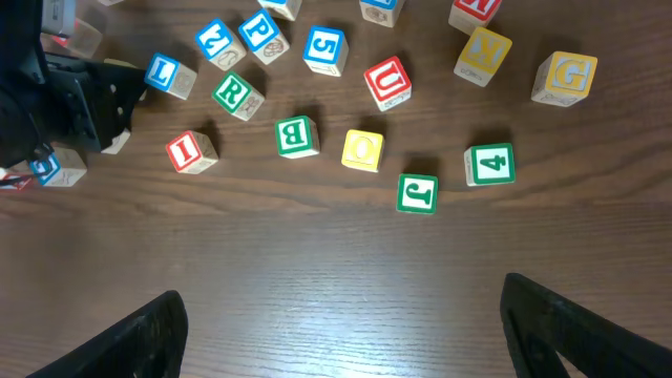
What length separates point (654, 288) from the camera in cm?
26.2

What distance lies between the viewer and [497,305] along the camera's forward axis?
28.4cm

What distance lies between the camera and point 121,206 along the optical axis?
1.182 feet

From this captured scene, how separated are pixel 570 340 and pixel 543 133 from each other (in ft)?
0.842

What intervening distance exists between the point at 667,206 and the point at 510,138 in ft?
0.410

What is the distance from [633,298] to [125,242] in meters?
0.466

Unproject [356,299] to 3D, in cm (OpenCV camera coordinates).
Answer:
(2.2, 10.2, 30.8)

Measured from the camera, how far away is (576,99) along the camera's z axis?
0.257 metres

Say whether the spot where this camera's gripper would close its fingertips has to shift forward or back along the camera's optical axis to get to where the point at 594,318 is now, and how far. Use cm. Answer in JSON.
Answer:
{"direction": "back", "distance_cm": 2.8}

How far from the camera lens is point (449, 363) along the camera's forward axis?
29.0 centimetres

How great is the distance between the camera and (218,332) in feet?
1.096

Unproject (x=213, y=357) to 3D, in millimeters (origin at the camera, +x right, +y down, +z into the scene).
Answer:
(-117, 169, 335)

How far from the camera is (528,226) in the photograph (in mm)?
281

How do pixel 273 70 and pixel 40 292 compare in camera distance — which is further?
pixel 40 292

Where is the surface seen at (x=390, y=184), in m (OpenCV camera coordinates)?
(0.051, -0.002, 0.304)

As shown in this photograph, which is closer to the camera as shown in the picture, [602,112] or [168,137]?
[602,112]

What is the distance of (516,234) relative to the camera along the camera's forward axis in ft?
0.927

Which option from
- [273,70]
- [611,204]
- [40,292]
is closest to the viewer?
[611,204]

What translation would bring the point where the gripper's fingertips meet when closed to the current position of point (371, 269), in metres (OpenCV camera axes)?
(0.035, 0.039, 0.211)

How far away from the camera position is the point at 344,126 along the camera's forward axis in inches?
12.37

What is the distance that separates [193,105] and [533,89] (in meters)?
0.315

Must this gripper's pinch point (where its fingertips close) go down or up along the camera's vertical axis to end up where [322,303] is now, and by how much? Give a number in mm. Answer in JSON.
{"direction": "down", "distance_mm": 73}

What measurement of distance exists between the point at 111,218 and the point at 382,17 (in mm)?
341

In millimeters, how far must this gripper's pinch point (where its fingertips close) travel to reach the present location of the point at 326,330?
239

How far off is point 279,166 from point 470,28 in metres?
0.205

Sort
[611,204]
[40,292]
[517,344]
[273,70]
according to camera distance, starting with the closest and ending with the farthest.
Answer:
1. [517,344]
2. [611,204]
3. [273,70]
4. [40,292]

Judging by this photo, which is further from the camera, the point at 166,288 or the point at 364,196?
the point at 166,288
